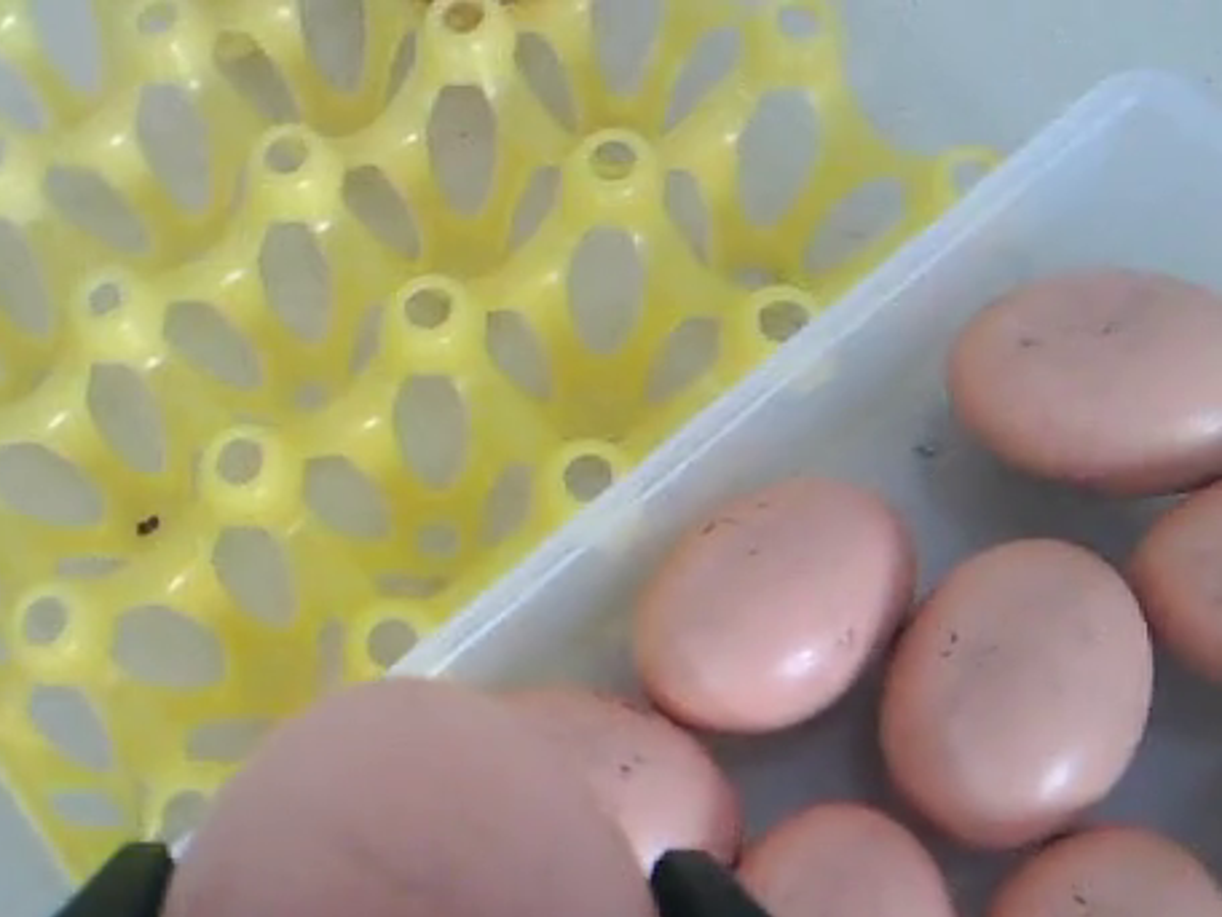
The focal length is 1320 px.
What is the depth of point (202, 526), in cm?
26.6
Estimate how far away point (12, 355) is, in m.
0.31
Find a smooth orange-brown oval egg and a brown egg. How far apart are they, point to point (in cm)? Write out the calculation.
Smooth orange-brown oval egg: at (848, 883), depth ~ 22.7 cm
Brown egg: at (1116, 382), depth ~ 23.6 cm
Offset in the image plane ~ 10.0 cm
Depth offset = 23.6 - 22.7 = 0.9 cm
Total distance = sqrt(offset in the image plane**2 + depth offset**2) = sqrt(10.0**2 + 0.9**2) = 10.0 cm
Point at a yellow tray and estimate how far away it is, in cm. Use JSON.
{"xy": [180, 341], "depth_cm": 28.3}
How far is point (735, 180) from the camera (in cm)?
28.4
